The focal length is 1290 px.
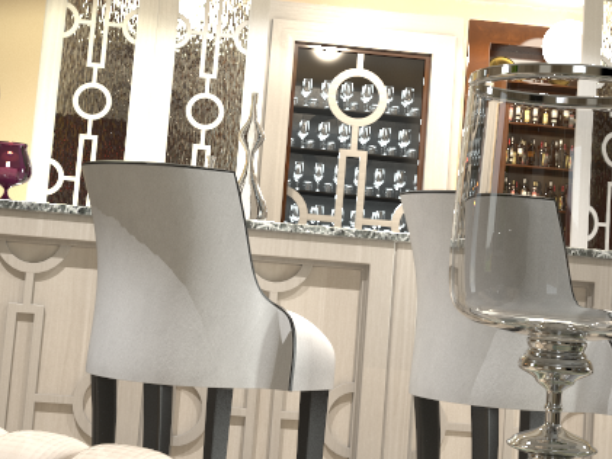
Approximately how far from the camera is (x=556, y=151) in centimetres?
137

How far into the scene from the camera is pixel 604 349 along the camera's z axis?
2.56 m

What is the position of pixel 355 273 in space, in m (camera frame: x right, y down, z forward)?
(0.12, 0.10, 3.10)

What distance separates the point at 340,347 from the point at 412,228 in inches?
21.7

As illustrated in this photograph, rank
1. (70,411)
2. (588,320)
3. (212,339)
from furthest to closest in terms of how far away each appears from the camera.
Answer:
(70,411) > (212,339) > (588,320)

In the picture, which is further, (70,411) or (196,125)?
(196,125)

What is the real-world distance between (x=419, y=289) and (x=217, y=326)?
1.52 feet

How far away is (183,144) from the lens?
457 cm

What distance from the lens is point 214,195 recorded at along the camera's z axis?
2.42 m

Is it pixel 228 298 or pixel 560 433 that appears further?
pixel 228 298

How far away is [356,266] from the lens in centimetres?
309

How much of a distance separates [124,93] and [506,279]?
3328 millimetres

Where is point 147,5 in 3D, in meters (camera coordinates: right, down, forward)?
(-0.57, -0.81, 4.56)

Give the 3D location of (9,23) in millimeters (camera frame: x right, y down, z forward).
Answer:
(-1049, -726, 4490)

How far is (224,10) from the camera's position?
4.60 metres

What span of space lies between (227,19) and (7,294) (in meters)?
1.88

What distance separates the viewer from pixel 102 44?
4540 mm

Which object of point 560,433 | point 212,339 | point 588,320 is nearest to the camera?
point 588,320

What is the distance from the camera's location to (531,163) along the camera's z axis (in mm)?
1377

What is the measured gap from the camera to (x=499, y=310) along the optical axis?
4.57 feet

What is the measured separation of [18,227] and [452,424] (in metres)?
1.12

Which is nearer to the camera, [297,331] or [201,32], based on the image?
[297,331]

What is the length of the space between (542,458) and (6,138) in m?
3.34
